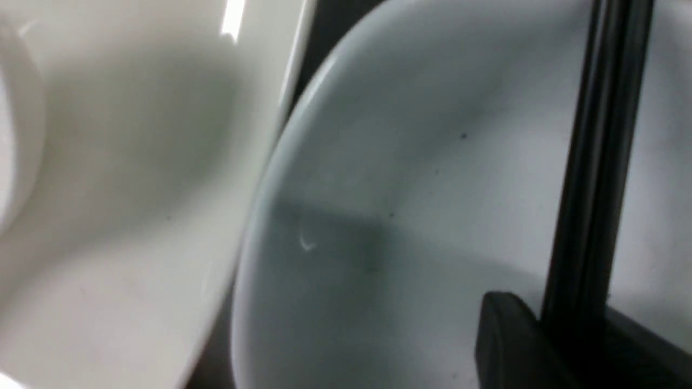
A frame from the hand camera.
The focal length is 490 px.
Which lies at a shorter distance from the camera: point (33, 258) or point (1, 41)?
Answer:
point (1, 41)
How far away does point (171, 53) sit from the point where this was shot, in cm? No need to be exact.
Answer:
12
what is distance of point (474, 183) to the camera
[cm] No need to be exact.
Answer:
12
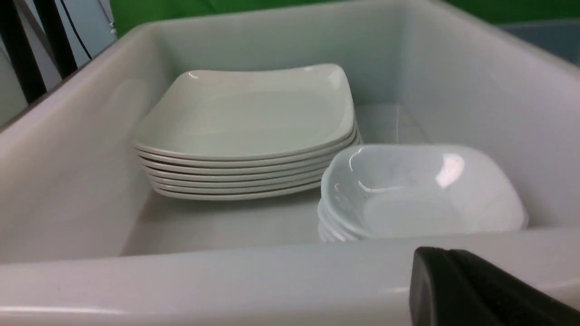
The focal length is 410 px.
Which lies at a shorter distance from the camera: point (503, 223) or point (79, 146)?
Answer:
point (503, 223)
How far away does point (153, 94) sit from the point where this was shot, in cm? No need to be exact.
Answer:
52
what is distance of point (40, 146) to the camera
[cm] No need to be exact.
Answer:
28
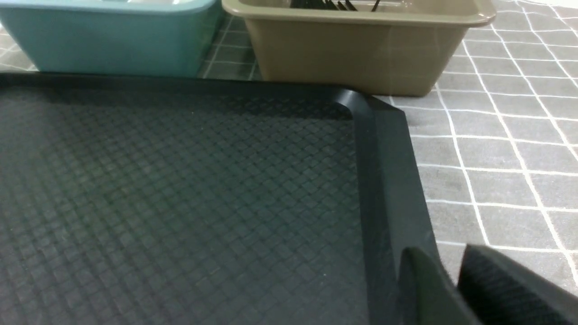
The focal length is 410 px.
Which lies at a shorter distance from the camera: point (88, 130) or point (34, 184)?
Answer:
point (34, 184)
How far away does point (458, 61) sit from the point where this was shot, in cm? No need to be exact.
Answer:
45
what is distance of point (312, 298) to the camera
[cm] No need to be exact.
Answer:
24
